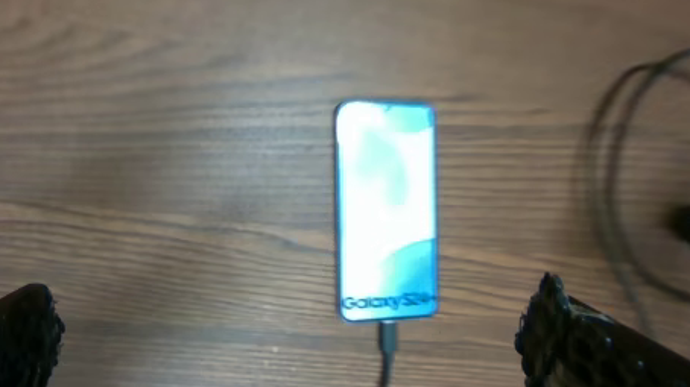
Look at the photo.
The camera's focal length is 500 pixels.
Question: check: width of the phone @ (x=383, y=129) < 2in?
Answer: no

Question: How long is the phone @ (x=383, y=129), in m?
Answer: 0.157m, roughly.

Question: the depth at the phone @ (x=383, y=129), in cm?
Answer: It's roughly 36.3cm from the lens.

